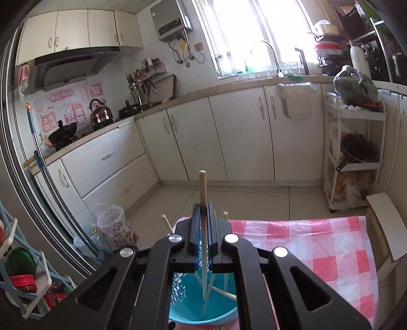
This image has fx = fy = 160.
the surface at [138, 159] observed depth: 135.6 centimetres.
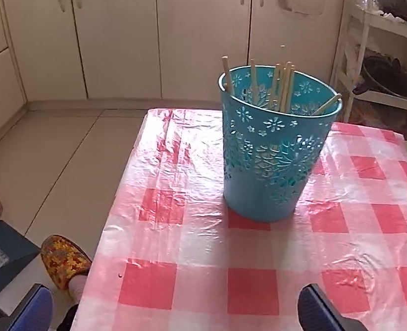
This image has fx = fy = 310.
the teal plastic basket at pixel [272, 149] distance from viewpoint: 30.0 centimetres.
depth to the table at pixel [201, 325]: 26.4 centimetres.
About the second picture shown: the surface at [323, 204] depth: 40.6 centimetres.
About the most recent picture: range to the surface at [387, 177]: 45.8 centimetres.
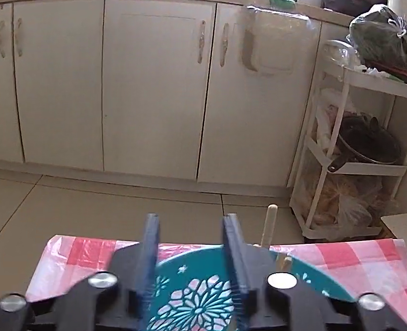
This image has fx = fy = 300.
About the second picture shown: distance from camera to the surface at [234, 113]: 30.2 centimetres.
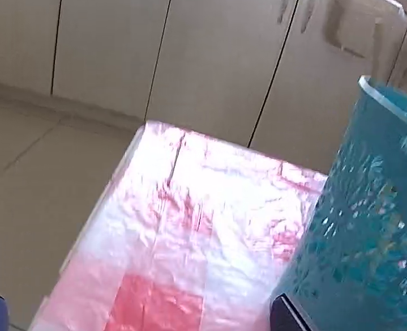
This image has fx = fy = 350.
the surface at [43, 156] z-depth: 101.0 centimetres.
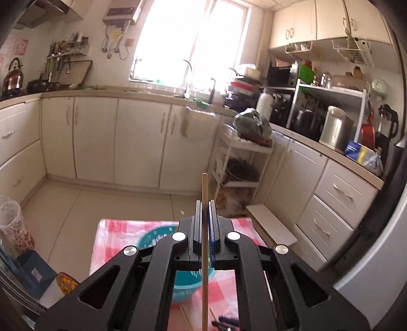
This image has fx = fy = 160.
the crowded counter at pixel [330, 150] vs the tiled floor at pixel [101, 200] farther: The tiled floor.
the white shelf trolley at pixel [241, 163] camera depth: 119.1 centimetres.
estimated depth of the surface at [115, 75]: 118.0 centimetres.
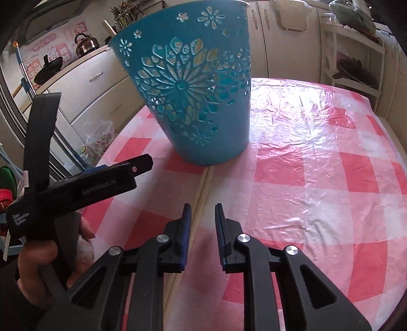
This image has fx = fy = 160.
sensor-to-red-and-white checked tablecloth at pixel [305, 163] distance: 14.9 centimetres.
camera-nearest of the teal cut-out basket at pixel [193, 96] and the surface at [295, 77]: The teal cut-out basket at pixel [193, 96].
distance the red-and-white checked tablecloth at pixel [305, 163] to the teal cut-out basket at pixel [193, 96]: 13.6 centimetres.
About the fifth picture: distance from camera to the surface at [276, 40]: 117.7 centimetres.
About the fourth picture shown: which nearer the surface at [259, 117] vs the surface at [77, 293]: The surface at [77, 293].
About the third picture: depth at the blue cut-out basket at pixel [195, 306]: 18.6 centimetres.
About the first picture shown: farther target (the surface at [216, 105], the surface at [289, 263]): The surface at [216, 105].
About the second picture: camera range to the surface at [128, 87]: 135.1 centimetres.
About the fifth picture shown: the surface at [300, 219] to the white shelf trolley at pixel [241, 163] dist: 60.9 centimetres.
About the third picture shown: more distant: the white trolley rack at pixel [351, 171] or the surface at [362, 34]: The white trolley rack at pixel [351, 171].
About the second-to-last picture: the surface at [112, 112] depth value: 89.8 centimetres.
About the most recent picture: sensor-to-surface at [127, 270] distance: 5.9 centimetres.
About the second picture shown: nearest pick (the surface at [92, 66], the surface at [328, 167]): The surface at [328, 167].
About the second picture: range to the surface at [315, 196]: 41.8 centimetres.
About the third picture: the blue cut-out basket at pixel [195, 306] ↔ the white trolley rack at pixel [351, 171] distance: 85.3 centimetres.
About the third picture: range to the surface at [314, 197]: 95.7 centimetres.
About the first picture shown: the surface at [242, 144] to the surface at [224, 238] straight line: 102.6 centimetres.
